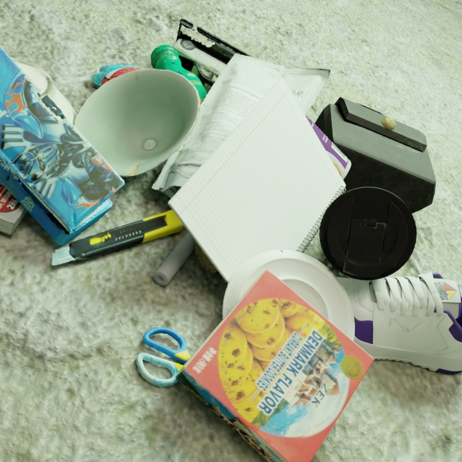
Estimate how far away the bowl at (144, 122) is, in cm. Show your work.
Edges: (99, 154), (184, 77)
True size parallel to the image plane ≈ 15.2 cm
Size in pixels = √((184 - 99)² + (154 - 77)²) = 115 px
Focal length ≈ 590 px
Distance = focal length × true size / size in pixels = 590 × 15.2 / 115 = 78.0 cm
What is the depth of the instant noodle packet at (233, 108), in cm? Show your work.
Edges: (154, 182), (329, 75)
True size parallel to the image plane ≈ 27.0 cm
Size in pixels = √((329 - 154)² + (182 - 75)²) = 205 px
Distance = focal length × true size / size in pixels = 590 × 27.0 / 205 = 77.7 cm
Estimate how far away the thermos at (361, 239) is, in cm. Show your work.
Edges: (319, 233), (416, 233)
True size parallel to the image plane ≈ 12.4 cm
Size in pixels = 416 - 319 = 97 px
Distance = focal length × true size / size in pixels = 590 × 12.4 / 97 = 75.4 cm
